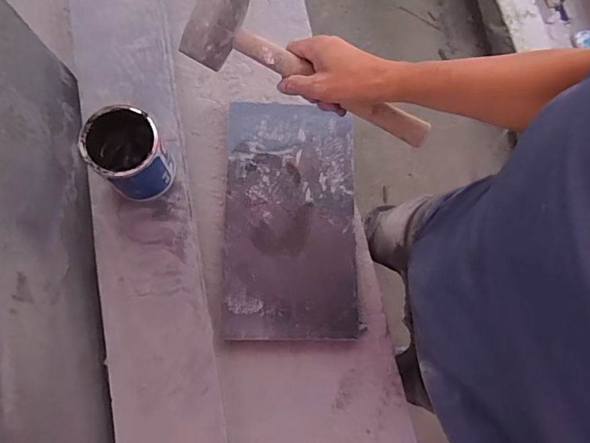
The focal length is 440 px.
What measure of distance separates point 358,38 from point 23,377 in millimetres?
1707

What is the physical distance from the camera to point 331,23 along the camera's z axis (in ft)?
5.928

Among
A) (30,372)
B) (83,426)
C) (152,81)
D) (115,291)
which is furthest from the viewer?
(152,81)

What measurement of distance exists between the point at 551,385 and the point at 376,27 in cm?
179.1

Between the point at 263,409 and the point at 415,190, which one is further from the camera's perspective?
the point at 415,190

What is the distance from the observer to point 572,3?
180.7 centimetres

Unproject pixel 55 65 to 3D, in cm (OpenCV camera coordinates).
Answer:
(-39.6, -25.7, 72.2)

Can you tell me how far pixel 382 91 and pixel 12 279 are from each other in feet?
1.557

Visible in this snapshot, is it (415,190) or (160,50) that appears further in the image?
(415,190)

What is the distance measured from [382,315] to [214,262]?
298 mm

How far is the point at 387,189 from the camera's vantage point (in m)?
1.613

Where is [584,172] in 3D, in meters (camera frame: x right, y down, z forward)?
(0.147, -0.025, 0.226)

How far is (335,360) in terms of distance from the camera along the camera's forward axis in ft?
2.381

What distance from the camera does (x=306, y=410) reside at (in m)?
0.701

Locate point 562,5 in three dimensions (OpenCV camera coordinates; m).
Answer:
(1.090, -0.880, 1.809)

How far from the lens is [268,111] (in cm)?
79.3

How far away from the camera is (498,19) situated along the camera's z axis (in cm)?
157.5

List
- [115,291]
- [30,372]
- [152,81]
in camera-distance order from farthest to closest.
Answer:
[152,81], [115,291], [30,372]

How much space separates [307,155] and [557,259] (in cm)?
57.4

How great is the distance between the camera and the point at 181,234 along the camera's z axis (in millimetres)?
681

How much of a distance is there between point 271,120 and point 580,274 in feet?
2.089

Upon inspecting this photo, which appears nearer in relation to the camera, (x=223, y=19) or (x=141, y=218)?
(x=223, y=19)

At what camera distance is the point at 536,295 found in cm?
25.2
